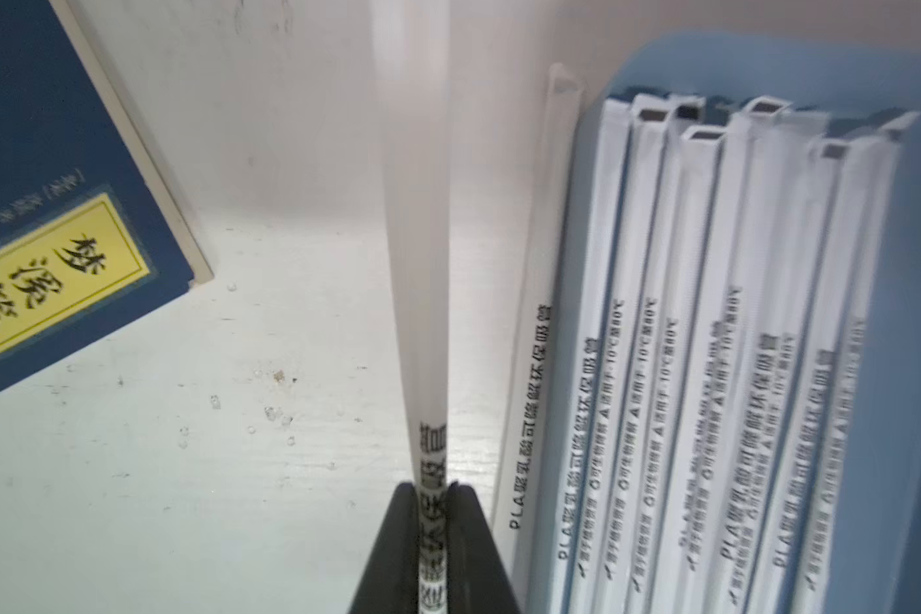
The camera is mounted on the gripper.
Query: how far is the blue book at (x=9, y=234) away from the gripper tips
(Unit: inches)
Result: The blue book at (x=9, y=234) is 6.9 in away.
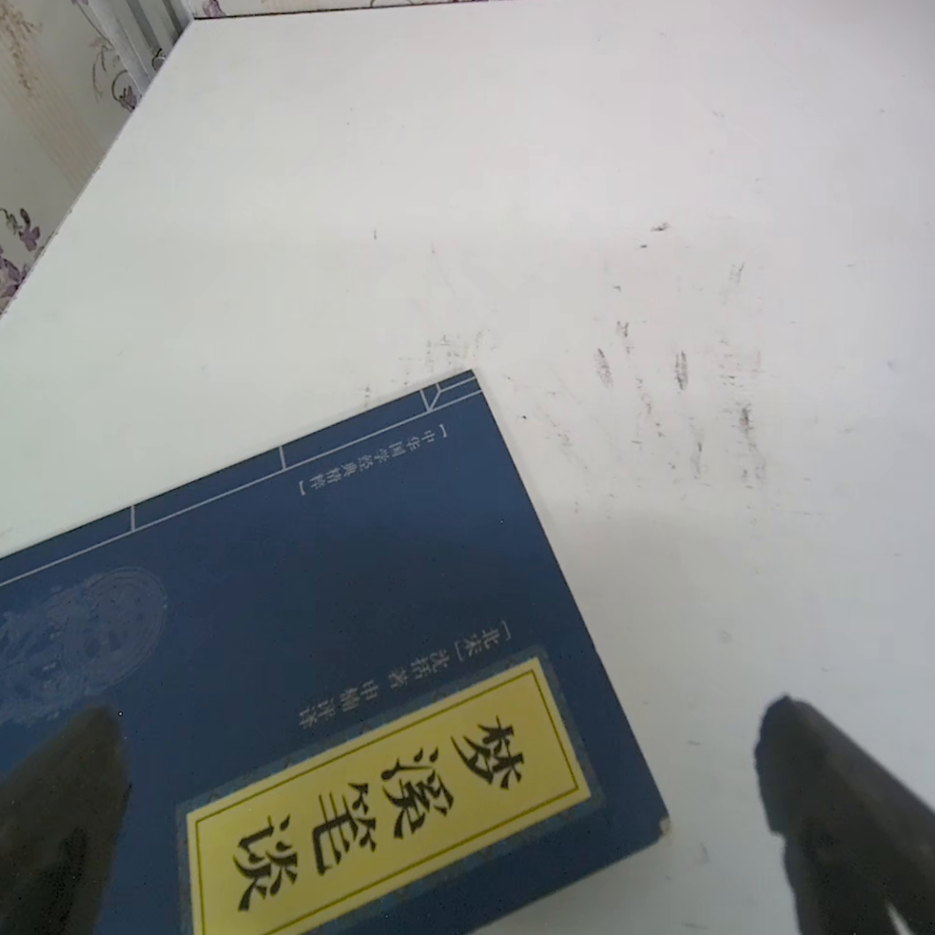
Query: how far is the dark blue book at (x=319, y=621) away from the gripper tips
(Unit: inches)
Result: The dark blue book at (x=319, y=621) is 3.5 in away.
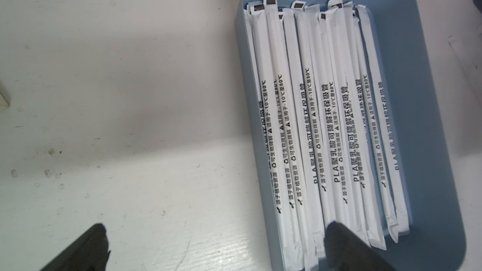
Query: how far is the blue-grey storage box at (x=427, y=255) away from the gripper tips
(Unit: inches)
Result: The blue-grey storage box at (x=427, y=255) is 9.8 in away.
